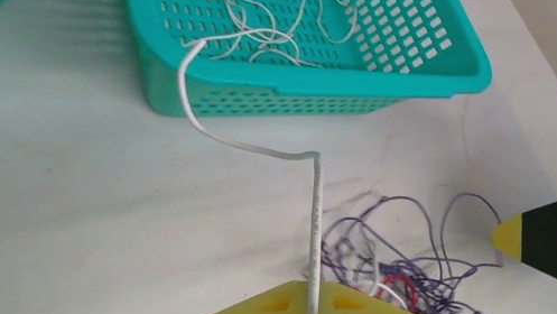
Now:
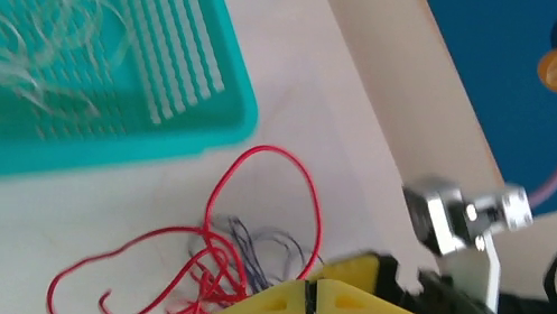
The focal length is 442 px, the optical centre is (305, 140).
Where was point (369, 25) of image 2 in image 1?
[549, 7]
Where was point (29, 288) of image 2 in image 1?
[299, 225]
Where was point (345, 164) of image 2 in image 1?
[548, 144]
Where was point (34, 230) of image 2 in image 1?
[296, 177]
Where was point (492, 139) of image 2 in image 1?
out of view
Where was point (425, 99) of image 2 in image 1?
out of view
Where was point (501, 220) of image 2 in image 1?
moved
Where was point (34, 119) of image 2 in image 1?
hidden
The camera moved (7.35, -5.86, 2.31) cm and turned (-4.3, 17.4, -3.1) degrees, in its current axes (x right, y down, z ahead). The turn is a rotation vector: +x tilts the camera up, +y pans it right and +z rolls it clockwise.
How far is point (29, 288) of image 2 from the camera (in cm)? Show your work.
In image 1: (299, 225)
Lens distortion: small
With the camera's turn undone = (299, 225) rotated by (4.3, -17.4, 3.1) degrees = (157, 190)
Shift in x = 157 - 29 = 128 px
Pixels from centre = 157 - 305 = -148 px
Depth = (focal length * move right - pixels from centre * move ahead) / shift = (442 * 7.35 - (-148) * 2.31) / 128 = (3248.7 - (-341.88)) / 128 = 3590.58 / 128 = 28.1 cm
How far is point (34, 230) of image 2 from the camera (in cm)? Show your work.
In image 1: (296, 177)
Lens distortion: small
With the camera's turn undone = (296, 177) rotated by (4.3, -17.4, 3.1) degrees = (156, 140)
Shift in x = 156 - 34 = 122 px
Pixels from centre = 156 - 305 = -149 px
Depth = (focal length * move right - pixels from centre * move ahead) / shift = (442 * 7.35 - (-149) * 2.31) / 122 = (3248.7 - (-344.19)) / 122 = 3592.89 / 122 = 29.4 cm
